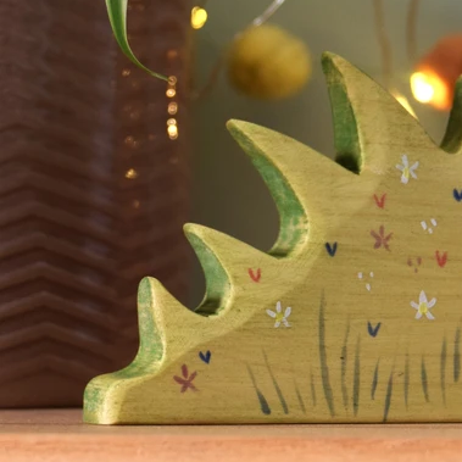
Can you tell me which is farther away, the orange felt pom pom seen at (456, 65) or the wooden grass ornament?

The orange felt pom pom is the more distant one.

